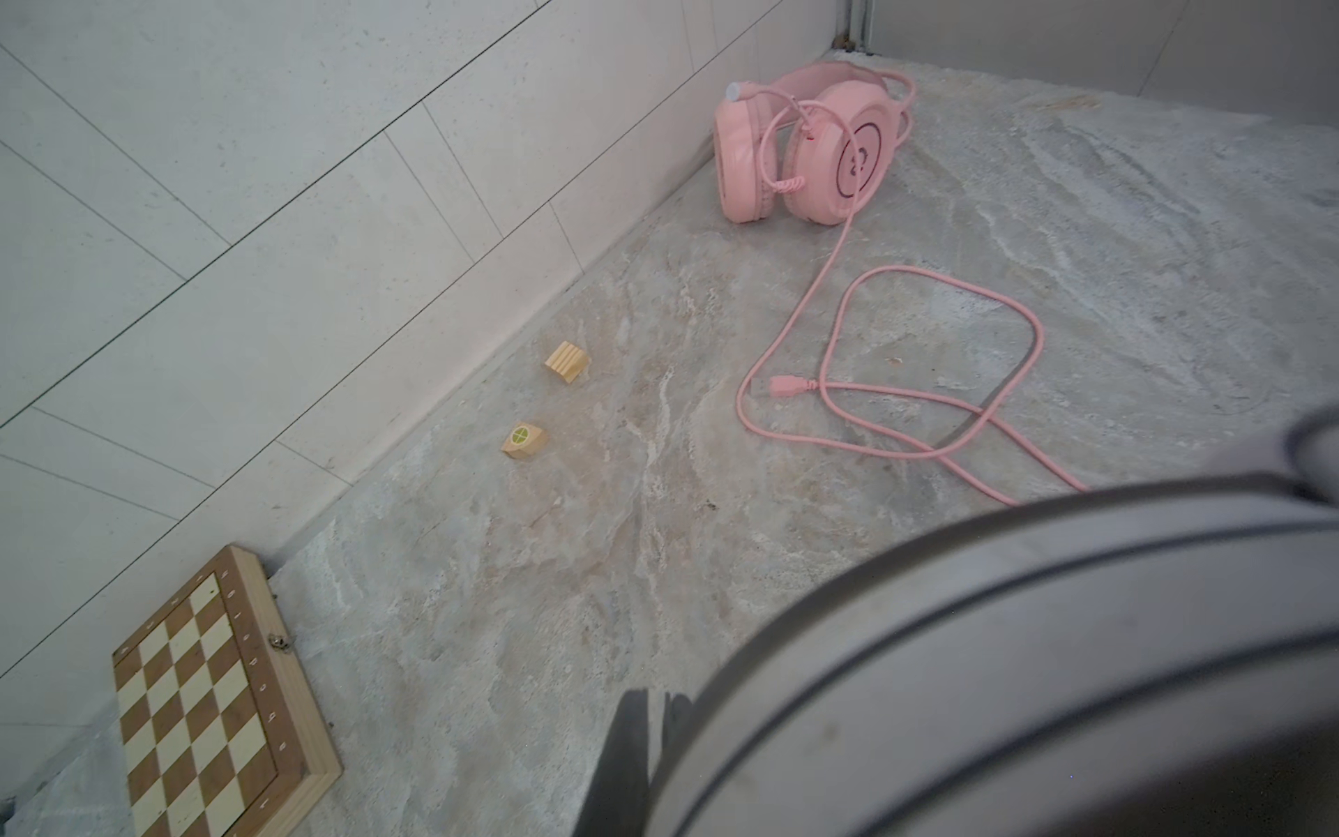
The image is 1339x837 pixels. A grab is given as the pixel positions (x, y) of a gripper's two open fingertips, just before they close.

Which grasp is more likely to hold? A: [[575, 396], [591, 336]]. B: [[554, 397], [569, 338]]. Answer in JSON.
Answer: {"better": "B", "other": "slips"}

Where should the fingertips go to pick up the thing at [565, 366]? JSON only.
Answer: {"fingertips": [[550, 350], [589, 382]]}

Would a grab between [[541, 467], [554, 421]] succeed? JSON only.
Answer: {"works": false, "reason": "slips"}

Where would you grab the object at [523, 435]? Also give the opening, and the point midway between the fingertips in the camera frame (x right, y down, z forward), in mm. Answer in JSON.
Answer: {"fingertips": [[523, 420], [536, 467]], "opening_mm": 53, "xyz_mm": [-106, -2, 422]}

